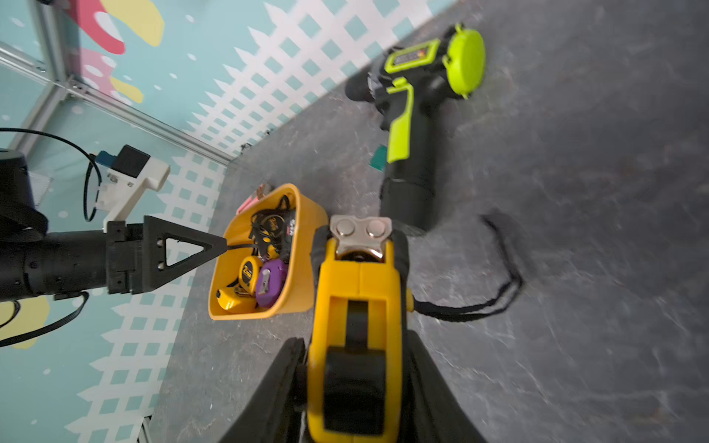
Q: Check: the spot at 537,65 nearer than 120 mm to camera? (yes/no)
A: No
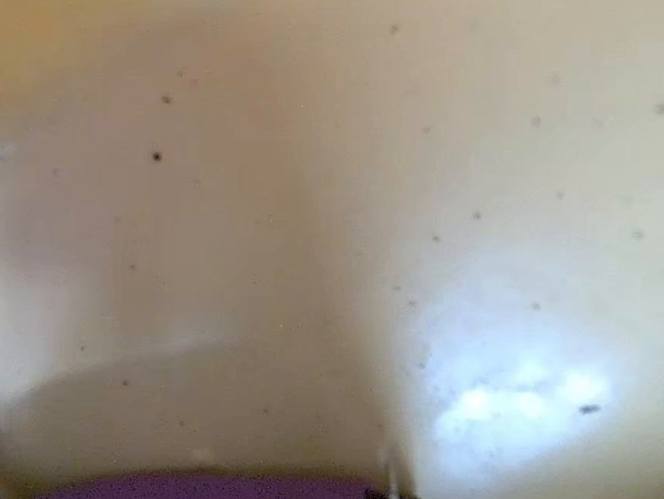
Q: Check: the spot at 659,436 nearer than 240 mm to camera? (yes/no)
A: Yes
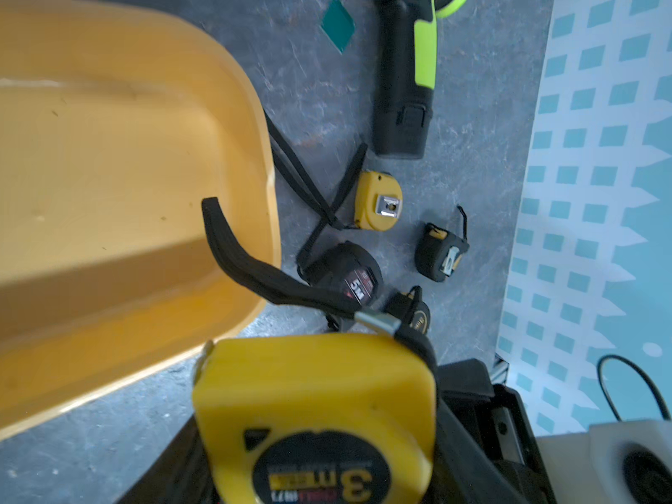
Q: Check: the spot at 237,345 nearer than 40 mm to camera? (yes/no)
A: No
